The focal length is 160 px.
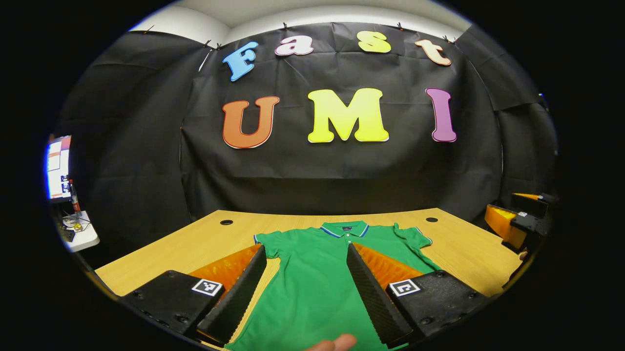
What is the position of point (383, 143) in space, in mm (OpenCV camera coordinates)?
(301, -166, 590)

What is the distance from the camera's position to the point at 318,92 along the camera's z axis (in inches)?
23.75

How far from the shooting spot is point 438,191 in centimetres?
57.6

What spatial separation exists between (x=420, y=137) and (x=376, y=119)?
0.226 meters

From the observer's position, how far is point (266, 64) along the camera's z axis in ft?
2.029

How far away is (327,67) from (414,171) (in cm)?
69.5

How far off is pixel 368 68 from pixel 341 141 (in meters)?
0.463

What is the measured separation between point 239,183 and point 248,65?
2.474 feet

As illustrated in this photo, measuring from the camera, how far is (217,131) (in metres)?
0.675

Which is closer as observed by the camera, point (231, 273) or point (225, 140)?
point (231, 273)

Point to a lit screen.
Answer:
[58,168]

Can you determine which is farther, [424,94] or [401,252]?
[424,94]

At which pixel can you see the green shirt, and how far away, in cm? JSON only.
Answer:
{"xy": [317, 278], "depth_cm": 27.3}

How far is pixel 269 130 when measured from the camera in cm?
66.0

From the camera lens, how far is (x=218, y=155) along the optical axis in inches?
26.49

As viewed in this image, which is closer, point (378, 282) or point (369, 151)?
point (378, 282)

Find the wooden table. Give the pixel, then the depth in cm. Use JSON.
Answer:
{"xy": [195, 243], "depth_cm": 36.7}

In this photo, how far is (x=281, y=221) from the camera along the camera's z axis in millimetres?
595

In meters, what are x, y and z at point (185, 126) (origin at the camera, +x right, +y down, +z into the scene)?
(-0.725, -0.344, 0.638)

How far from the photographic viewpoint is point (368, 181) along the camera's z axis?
0.621 metres
